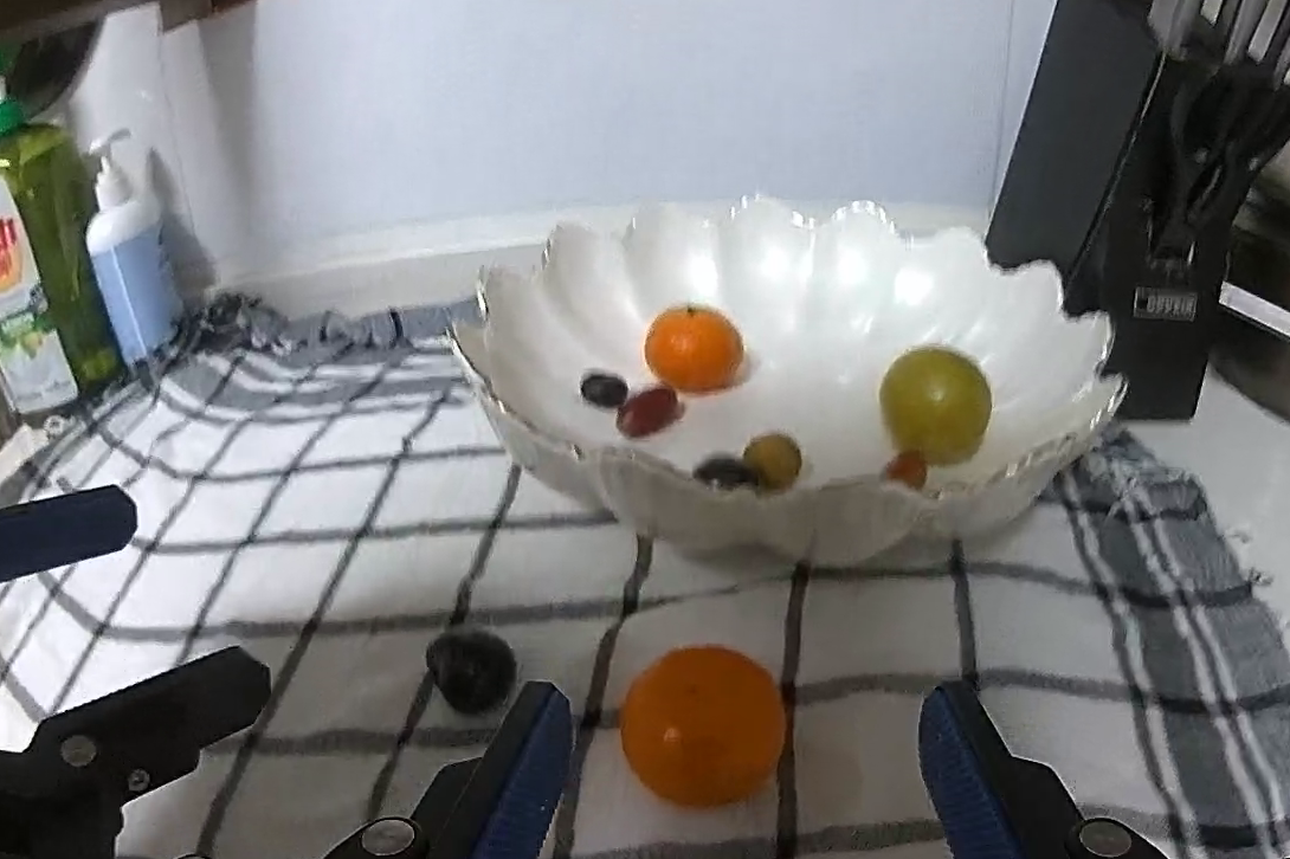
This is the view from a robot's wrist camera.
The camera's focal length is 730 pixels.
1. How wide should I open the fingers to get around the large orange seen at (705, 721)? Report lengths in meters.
0.04
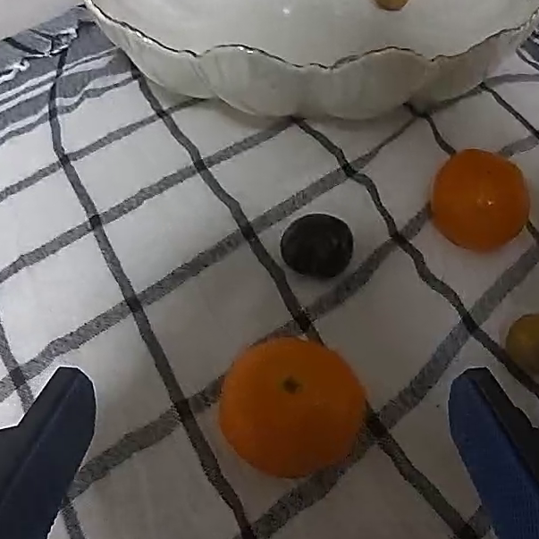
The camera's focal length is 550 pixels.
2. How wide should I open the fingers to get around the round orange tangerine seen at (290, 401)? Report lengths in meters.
0.05
